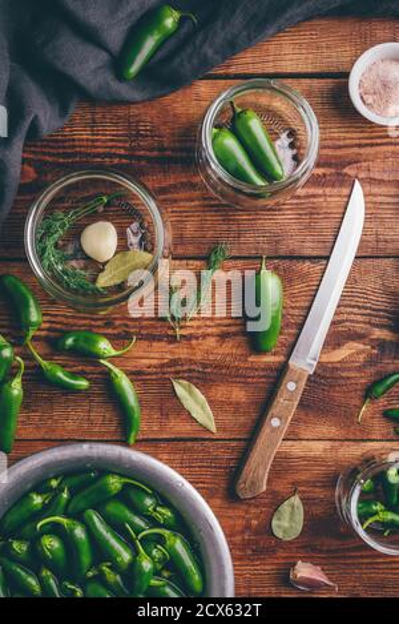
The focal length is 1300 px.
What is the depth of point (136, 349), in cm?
89.5
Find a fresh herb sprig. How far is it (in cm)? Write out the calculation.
Location: (57, 254)
Edges: (63, 284), (72, 210)
Size in pixels = sqrt((72 - 63)^2 + (284 - 210)^2) = 75 px
Physical size ≈ 5.0 cm
Distance = focal length * physical size / size in pixels = 1300 * 5.0 / 75 = 86.7 cm
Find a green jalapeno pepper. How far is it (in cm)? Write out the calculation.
Location: (267, 309)
Edges: (264, 257), (265, 351)
Size in pixels = sqrt((265 - 264)^2 + (351 - 257)^2) = 94 px
Physical size ≈ 6.4 cm
Distance = focal length * physical size / size in pixels = 1300 * 6.4 / 94 = 88.5 cm
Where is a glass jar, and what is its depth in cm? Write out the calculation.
Location: (125, 221)
Edges: (28, 260), (160, 210)
Size in pixels = sqrt((160 - 28)^2 + (260 - 210)^2) = 141 px
Physical size ≈ 9.6 cm
Distance = focal length * physical size / size in pixels = 1300 * 9.6 / 141 = 88.5 cm
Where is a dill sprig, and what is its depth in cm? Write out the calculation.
Location: (198, 296)
Edges: (173, 327), (226, 245)
Size in pixels = sqrt((226 - 173)^2 + (327 - 245)^2) = 98 px
Physical size ≈ 6.7 cm
Distance = focal length * physical size / size in pixels = 1300 * 6.7 / 98 = 88.9 cm
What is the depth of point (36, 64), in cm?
87.2
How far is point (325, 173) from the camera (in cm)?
90.2
